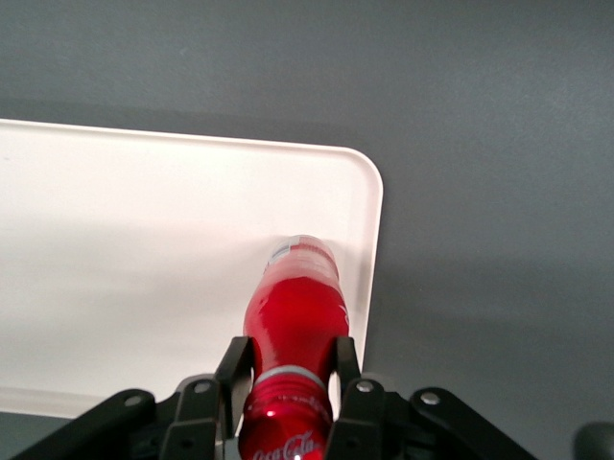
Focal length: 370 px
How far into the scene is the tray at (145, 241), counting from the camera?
Around 32 cm.
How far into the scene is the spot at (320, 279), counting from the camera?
Around 19 cm.
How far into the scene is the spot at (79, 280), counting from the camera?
Around 33 cm.
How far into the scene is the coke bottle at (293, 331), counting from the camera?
Around 15 cm.
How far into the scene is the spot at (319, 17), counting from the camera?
Around 29 cm.
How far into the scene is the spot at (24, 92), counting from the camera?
Around 31 cm.
